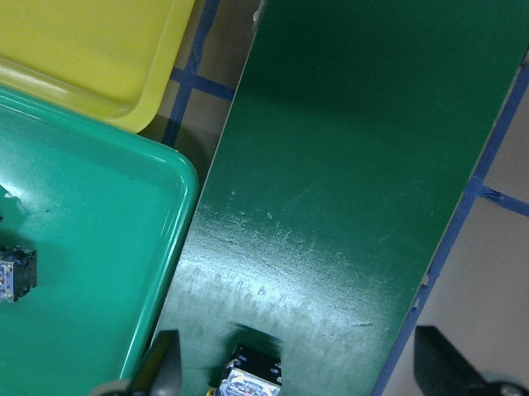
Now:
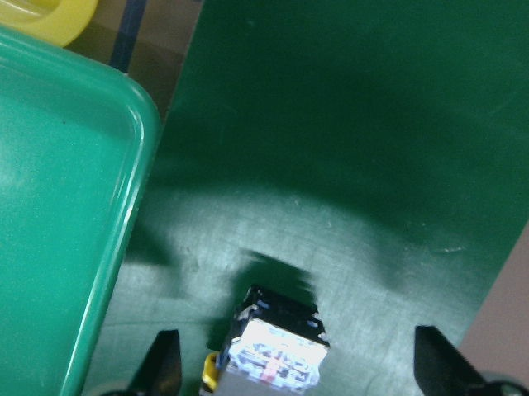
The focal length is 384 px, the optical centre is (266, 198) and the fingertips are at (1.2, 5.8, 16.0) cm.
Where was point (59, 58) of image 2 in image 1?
[133, 140]
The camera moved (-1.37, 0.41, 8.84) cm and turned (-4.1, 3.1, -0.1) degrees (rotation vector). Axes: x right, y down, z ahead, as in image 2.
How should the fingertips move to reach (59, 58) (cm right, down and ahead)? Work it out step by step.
Match in image 1: (133, 140)
Lens distortion: small
With the camera's turn undone = (133, 140) rotated by (4.1, -3.1, 0.1) degrees = (107, 110)
Parallax in y = 110 − 58 = 52 px
Pixels from centre = 110 − 198 = -88 px
Depth = (focal length × move down − pixels from centre × move ahead) ÷ parallax = (384 × 0.41 − (-88) × 8.84) ÷ 52 = (157.44 − (-777.92)) ÷ 52 = 935.36 ÷ 52 = 18.0 cm
Right of the camera = (x − centre x) × depth ÷ focal length = (59 − 266) × 18.0 ÷ 384 = -9.7 cm
Down from the camera = (y − centre y) × depth ÷ focal length = (58 − 198) × 18.0 ÷ 384 = -6.6 cm
Offset = (right, down, depth) − fingertips = (-9.7, -6.6, 18.0) − (1.2, 5.8, 16.0) = (-10.9, -12.4, 2.0) cm
If I closed now, would that point be between the fingertips? no
